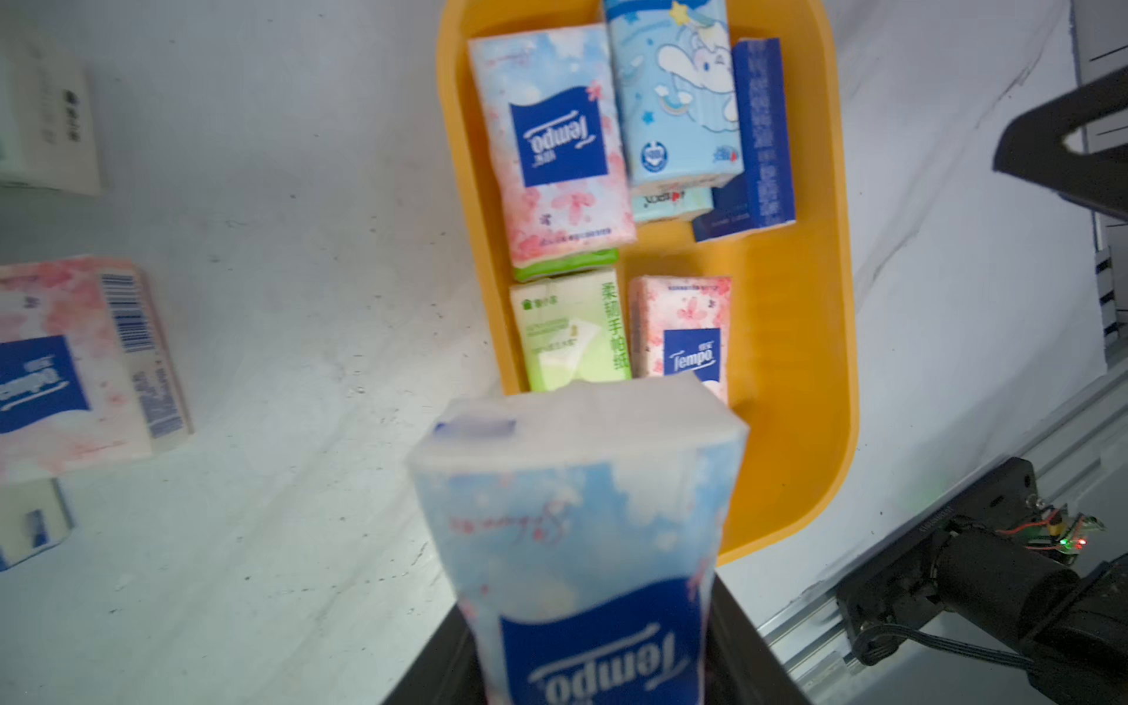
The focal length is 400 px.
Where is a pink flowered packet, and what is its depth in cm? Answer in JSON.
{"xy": [542, 74], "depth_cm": 14.1}
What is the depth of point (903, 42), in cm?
24.2
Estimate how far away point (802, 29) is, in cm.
15.4
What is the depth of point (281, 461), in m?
0.19
